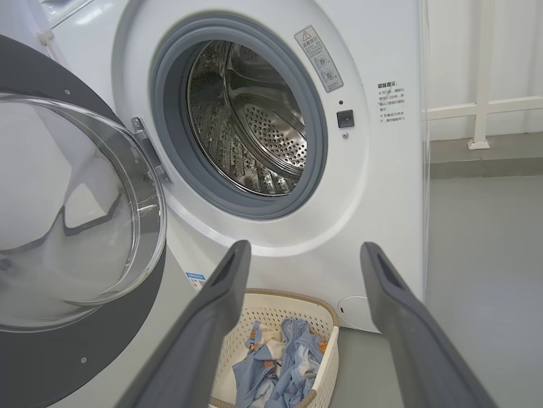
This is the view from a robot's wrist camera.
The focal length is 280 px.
Tell me if the point at [524, 196] is farther away than the point at [369, 366].
yes
Which is nearer to us in this shot, the point at [331, 193] or the point at [310, 79]? Use a full sentence.
For the point at [331, 193] versus the point at [310, 79], closer to the camera is the point at [310, 79].
Work out how far the point at [359, 207] is from the camera's viewpoint. Use a full sentence.
The camera is separated from the point at [359, 207] by 0.401m.
The point at [340, 317] — depth? Use a full sentence.
The point at [340, 317] appears at a camera distance of 0.556m.
